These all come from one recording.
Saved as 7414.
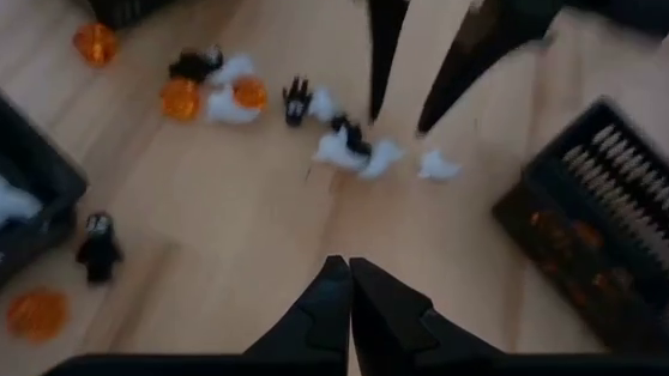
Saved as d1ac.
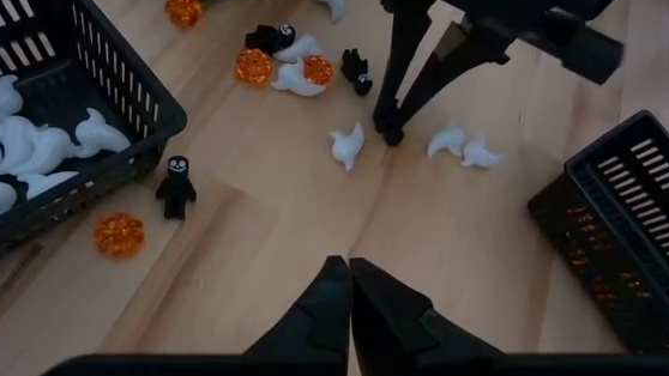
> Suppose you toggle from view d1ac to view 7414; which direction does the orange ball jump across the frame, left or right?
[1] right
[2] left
[1] right
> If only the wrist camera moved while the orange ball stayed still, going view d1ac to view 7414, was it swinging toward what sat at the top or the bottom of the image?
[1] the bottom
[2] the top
[1] the bottom
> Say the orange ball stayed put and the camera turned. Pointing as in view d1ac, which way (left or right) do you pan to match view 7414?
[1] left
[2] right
[1] left
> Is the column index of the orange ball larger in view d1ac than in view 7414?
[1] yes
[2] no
[2] no
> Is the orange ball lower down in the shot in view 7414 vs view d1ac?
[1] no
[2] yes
[1] no
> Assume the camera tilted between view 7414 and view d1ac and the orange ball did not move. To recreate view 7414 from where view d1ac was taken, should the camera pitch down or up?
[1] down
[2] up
[1] down
